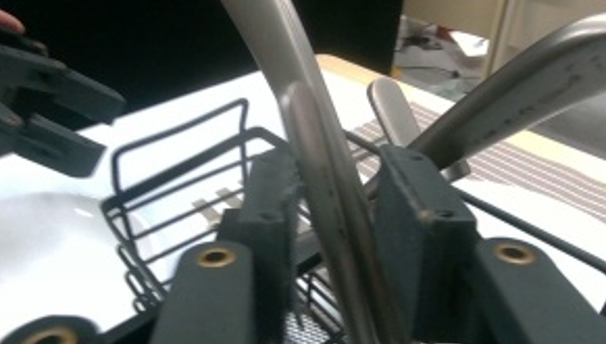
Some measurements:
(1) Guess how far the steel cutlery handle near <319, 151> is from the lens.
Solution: 91mm
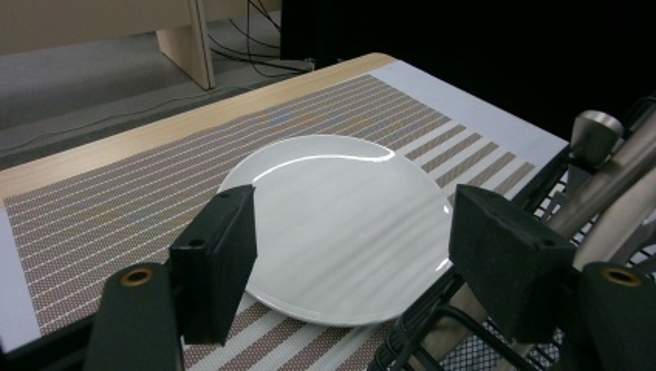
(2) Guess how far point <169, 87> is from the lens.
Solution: 1713mm
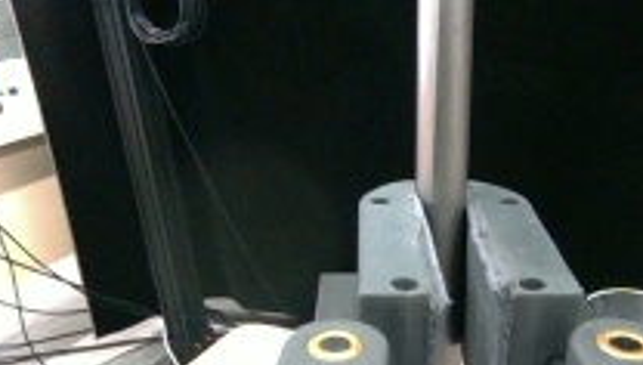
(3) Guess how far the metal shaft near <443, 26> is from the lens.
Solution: 94mm
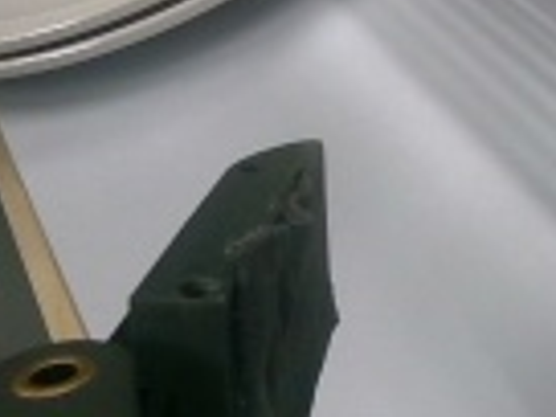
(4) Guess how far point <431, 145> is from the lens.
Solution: 184mm
